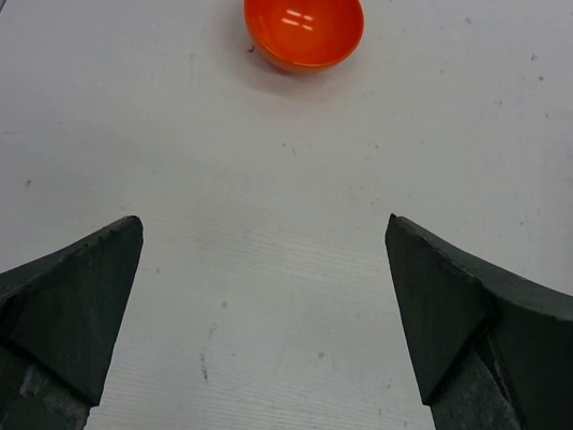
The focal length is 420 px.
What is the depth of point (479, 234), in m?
0.411
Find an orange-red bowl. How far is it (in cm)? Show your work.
Position in the image: (303, 14)
Endpoints: (244, 18), (363, 13)
Size in pixels = √((363 − 244)² + (18 − 13)²) = 119 px
True size ≈ 11.2 cm
Distance = focal length × true size / size in pixels = 420 × 11.2 / 119 = 39.5 cm
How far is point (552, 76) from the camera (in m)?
0.486
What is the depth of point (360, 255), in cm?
38.2
